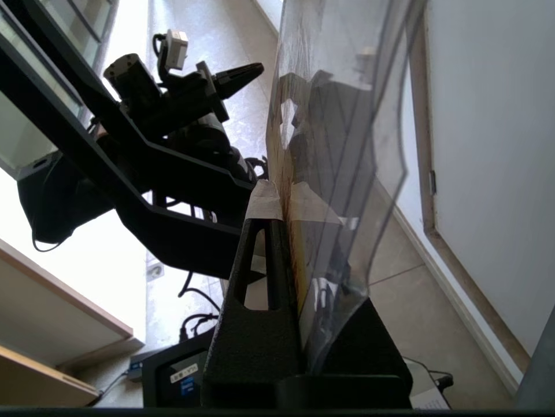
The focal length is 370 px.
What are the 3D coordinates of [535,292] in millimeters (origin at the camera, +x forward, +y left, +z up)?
(812, -538, -175)

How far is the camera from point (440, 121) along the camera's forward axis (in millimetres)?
892

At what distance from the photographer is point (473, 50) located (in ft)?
2.134

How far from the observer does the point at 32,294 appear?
1172 mm

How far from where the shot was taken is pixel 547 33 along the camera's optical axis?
49.4 cm

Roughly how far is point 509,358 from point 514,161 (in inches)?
25.09

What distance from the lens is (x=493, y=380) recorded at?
1165mm

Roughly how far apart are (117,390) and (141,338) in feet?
0.706

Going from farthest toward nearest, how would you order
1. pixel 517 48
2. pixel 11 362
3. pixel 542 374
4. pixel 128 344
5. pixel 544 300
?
pixel 128 344 > pixel 11 362 > pixel 544 300 > pixel 517 48 > pixel 542 374

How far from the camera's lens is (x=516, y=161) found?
0.674 m

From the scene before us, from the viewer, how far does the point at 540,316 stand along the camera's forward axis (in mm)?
840

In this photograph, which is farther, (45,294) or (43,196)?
(45,294)

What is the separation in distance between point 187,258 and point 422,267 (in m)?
1.376

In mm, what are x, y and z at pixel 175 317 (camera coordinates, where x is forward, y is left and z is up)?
(1597, 445, -471)

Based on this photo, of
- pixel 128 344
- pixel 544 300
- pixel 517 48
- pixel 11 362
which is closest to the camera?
pixel 517 48

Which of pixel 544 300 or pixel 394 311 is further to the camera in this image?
pixel 394 311

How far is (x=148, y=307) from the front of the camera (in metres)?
1.699

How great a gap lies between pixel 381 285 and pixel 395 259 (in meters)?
0.124

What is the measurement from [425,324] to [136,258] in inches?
52.65

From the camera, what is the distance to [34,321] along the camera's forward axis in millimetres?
1243

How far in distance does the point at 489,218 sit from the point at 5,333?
152.3cm

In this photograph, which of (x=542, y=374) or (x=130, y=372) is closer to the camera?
(x=542, y=374)

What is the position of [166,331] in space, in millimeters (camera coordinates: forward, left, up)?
(1574, 477, -528)
